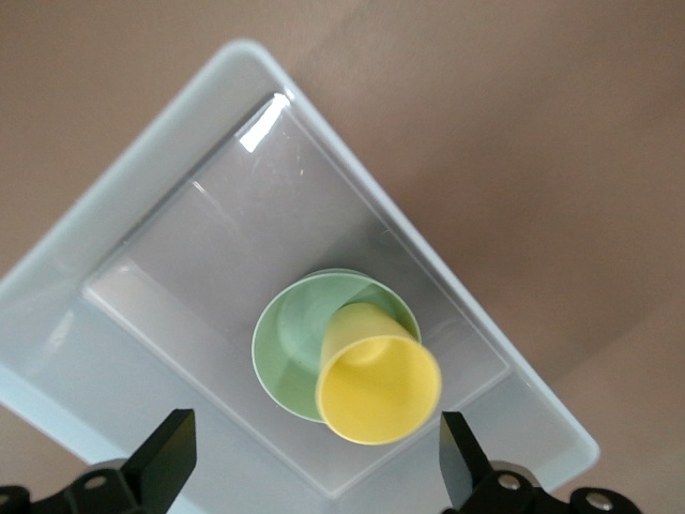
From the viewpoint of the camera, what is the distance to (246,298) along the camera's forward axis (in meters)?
0.331

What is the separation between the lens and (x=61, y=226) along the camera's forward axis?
20.3 cm

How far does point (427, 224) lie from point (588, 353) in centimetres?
18.6

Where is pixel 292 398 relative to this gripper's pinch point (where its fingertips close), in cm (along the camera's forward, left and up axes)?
(14.8, 3.0, -4.1)

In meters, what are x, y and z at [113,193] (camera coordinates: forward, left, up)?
(0.217, 0.122, 0.036)

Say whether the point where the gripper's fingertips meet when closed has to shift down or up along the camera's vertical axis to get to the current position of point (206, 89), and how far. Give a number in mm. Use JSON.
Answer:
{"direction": "up", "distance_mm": 144}

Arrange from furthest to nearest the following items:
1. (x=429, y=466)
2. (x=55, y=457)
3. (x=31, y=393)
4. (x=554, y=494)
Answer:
1. (x=554, y=494)
2. (x=55, y=457)
3. (x=429, y=466)
4. (x=31, y=393)

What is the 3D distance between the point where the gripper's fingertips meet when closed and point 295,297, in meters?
0.171

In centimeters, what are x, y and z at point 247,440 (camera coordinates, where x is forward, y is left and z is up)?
(36.9, 8.8, -16.0)

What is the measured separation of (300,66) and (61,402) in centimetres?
27.8

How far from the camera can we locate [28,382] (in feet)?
0.877

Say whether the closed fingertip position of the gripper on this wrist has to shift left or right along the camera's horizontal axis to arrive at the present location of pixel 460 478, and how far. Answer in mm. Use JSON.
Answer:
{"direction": "right", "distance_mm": 44}

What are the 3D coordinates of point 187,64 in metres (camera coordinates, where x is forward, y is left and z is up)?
(0.279, 0.107, 0.133)

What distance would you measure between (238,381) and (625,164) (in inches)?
13.81

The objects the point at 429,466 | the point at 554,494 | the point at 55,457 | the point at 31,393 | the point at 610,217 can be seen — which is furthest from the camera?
the point at 554,494

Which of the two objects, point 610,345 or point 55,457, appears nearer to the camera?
point 610,345

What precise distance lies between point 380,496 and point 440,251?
22.2 centimetres

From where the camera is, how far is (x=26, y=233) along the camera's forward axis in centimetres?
31.3

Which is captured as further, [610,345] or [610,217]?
[610,345]

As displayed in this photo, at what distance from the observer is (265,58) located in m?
0.184

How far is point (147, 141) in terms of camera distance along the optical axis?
0.198 metres

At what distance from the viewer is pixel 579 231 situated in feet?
1.051

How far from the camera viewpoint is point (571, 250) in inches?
12.79

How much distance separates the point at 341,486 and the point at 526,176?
0.321 meters

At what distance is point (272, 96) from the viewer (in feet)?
0.934

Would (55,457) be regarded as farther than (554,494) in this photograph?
No

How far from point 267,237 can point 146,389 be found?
16.0cm
